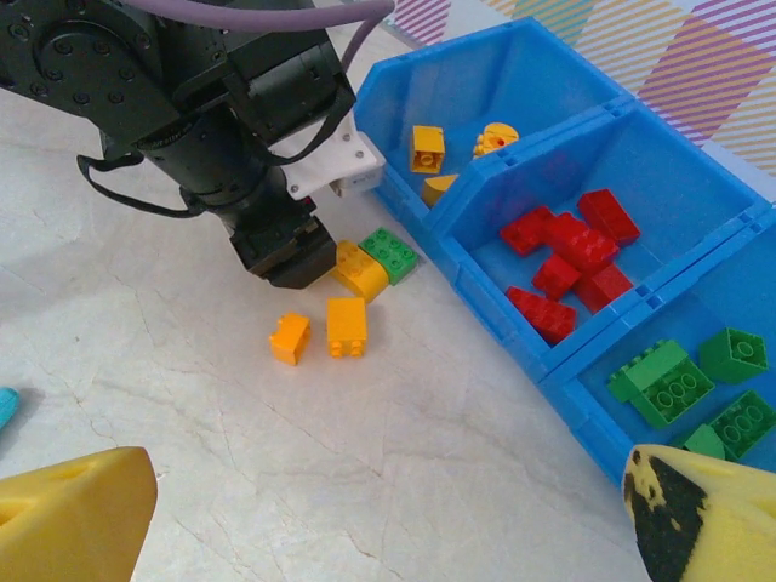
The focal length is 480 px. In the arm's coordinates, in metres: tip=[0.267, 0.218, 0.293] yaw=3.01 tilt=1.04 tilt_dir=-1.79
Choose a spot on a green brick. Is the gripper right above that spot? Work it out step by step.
Green brick: pixel (734, 358)
Spot straight below the gripper: (330, 563)
Offset right in the image ≈ 0.335 m
Offset up in the image ≈ 0.149 m
Image right, in the arm's axes = (cos(yaw), sin(yaw)) = (cos(3.01), sin(3.01)) = (-0.991, 0.131)
Image up, in the arm's axes = (-sin(yaw), cos(yaw)) = (-0.131, -0.991)
Move = offset right × image right + offset up × image up = 0.335 × (-0.991, 0.131) + 0.149 × (-0.131, -0.991) = (-0.352, -0.104) m
New position = tip + move = (0.267, 0.218) + (-0.352, -0.104) = (-0.085, 0.114) m
Distance to move = √((-0.352)² + (-0.104)²) = 0.367 m
Lined up (within 0.02 m)? 0.367 ≥ 0.02, so no
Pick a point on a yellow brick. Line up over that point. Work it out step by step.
Yellow brick: pixel (346, 318)
Spot straight below the gripper: (330, 563)
Offset right in the image ≈ 0.003 m
Offset up in the image ≈ 0.173 m
Image right, in the arm's axes = (cos(yaw), sin(yaw)) = (cos(3.01), sin(3.01)) = (-0.991, 0.131)
Image up, in the arm's axes = (-sin(yaw), cos(yaw)) = (-0.131, -0.991)
Move = offset right × image right + offset up × image up = 0.003 × (-0.991, 0.131) + 0.173 × (-0.131, -0.991) = (-0.026, -0.171) m
New position = tip + move = (0.267, 0.218) + (-0.026, -0.171) = (0.241, 0.047) m
Distance to move = √((-0.026)² + (-0.171)²) = 0.173 m
Already lined up (within 0.02 m)? 0.173 ≥ 0.02, so no
